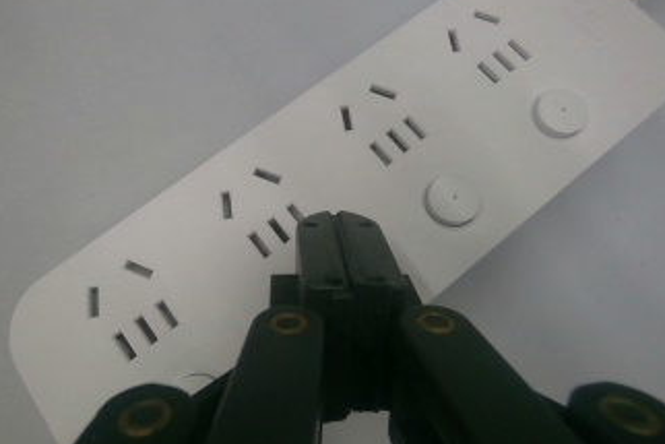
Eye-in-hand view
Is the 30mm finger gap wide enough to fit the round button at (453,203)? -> yes
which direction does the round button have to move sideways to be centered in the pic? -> left
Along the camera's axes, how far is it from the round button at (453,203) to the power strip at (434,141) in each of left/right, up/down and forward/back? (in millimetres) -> left 3mm, up 18mm, forward 6mm
